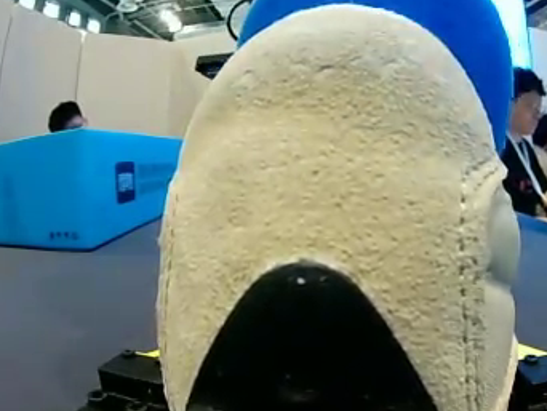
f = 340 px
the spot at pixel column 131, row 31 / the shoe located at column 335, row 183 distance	19.7 feet
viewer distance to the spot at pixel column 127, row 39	7.8 feet
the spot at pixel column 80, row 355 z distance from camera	0.5 feet
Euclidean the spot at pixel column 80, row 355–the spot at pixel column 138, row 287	0.3 feet
